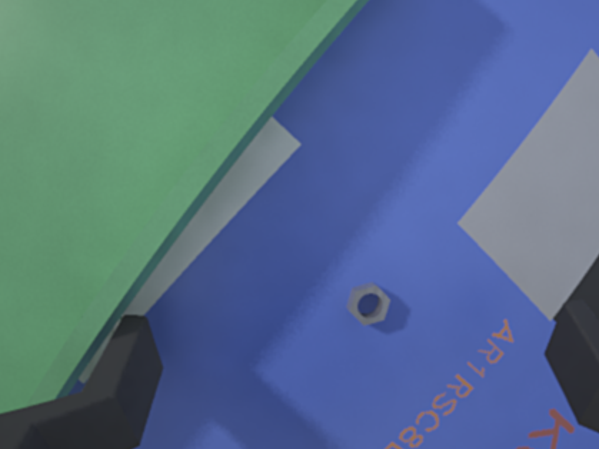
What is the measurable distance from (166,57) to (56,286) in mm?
67

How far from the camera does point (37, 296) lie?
11.2cm

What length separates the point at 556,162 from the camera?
4.89 inches

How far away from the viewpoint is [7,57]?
4.21 inches

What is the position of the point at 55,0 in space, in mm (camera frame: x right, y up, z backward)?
(-70, 61, -107)

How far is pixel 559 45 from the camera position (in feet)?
0.400

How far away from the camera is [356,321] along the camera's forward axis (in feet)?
0.402

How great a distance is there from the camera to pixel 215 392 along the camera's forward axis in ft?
0.397

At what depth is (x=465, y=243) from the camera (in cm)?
12.3

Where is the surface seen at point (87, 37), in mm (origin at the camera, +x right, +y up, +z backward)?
(-58, 49, -109)

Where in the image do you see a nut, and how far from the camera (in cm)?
(375, 313), 11.9 cm

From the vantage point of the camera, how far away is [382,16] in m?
0.117

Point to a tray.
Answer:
(66, 103)

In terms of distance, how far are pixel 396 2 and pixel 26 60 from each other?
0.106m
